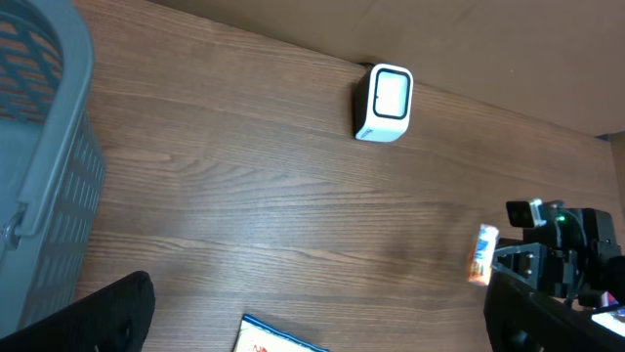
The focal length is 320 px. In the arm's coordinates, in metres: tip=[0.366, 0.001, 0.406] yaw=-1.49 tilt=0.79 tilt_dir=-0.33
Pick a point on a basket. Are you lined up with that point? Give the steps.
Basket: pixel (53, 169)
Spot straight below the gripper: (208, 263)
Gap right in the image: about -0.119 m
Gap up in the image: about 0.062 m
Image right, in the arm's axes = (cos(yaw), sin(yaw)) = (cos(-1.49), sin(-1.49)) = (0.081, -0.997)
Image up, in the arm's axes = (-sin(yaw), cos(yaw)) = (0.997, 0.081)
Move = gap right * image right + gap up * image up = -0.119 * (0.081, -0.997) + 0.062 * (0.997, 0.081) = (0.052, 0.124) m
New position = tip + move = (0.366, 0.001) + (0.052, 0.124) = (0.418, 0.125) m
Length of the move = sqrt(0.052^2 + 0.124^2) = 0.134 m
Lined up (within 0.02 m)? 0.134 >= 0.02, so no
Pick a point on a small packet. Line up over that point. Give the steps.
Small packet: pixel (480, 262)
Spot straight below the gripper: (208, 263)
Gap right in the image: about 0.332 m
Gap up in the image: about 0.005 m
Image right, in the arm's axes = (cos(yaw), sin(yaw)) = (cos(-1.49), sin(-1.49)) = (0.081, -0.997)
Image up, in the arm's axes = (-sin(yaw), cos(yaw)) = (0.997, 0.081)
Move = gap right * image right + gap up * image up = 0.332 * (0.081, -0.997) + 0.005 * (0.997, 0.081) = (0.032, -0.331) m
New position = tip + move = (0.366, 0.001) + (0.032, -0.331) = (0.398, -0.330) m
Length of the move = sqrt(0.032^2 + (-0.331)^2) = 0.333 m
Lined up before the move (within 0.02 m)? 0.333 >= 0.02, so no
